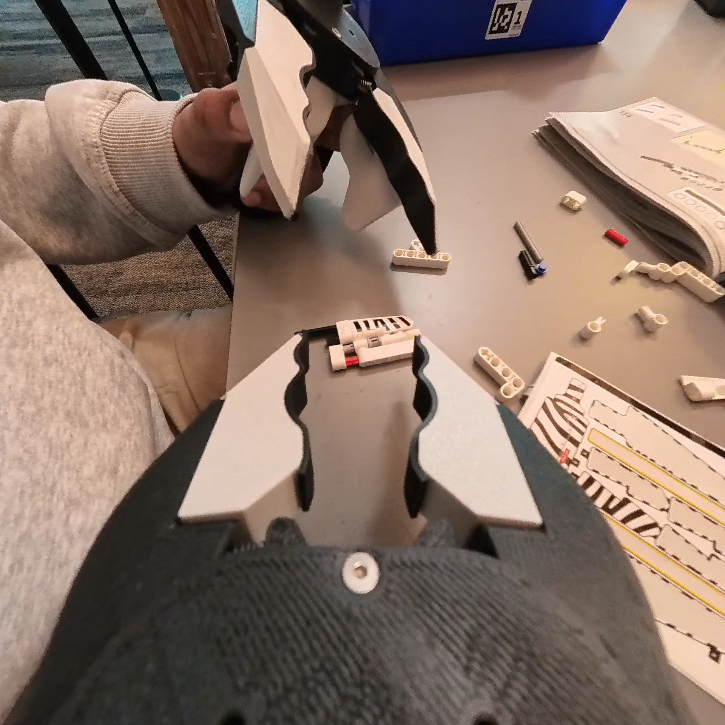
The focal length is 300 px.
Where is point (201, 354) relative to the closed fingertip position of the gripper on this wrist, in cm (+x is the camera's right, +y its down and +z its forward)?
(-13.6, 0.8, 10.4)

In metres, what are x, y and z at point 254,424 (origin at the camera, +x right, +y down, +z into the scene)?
(-0.030, 0.017, 0.083)

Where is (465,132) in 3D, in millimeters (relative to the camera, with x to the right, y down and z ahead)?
(97, -216, 285)

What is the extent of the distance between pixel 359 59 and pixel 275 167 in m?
0.11

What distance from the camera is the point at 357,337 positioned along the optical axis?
0.601ft

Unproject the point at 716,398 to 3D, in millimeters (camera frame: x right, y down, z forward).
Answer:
(194, 20, 166)

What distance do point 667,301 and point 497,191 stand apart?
0.14 m

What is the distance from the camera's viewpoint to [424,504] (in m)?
0.07

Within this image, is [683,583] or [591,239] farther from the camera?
[591,239]

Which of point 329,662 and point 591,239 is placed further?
point 591,239

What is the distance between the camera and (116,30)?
2.06 m

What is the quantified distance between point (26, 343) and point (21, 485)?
75mm

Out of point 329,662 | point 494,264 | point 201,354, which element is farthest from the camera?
point 201,354

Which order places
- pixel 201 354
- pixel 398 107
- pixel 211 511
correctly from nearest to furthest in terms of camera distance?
1. pixel 211 511
2. pixel 398 107
3. pixel 201 354

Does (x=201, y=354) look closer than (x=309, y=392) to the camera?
No

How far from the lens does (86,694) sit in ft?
0.13

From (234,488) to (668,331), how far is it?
0.839ft

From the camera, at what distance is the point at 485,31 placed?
0.33 meters

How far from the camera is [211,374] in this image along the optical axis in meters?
0.25

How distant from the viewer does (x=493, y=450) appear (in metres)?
0.08

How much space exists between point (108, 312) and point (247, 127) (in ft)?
4.09

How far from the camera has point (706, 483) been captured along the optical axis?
0.491 feet

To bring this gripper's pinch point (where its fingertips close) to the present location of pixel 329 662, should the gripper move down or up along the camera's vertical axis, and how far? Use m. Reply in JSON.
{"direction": "down", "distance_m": 0.055}

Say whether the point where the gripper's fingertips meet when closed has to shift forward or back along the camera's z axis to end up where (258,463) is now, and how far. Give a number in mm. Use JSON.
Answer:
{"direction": "back", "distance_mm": 80}

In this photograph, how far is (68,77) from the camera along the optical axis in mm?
1789

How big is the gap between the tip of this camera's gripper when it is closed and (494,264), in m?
0.12

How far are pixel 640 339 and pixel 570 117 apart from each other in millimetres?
215
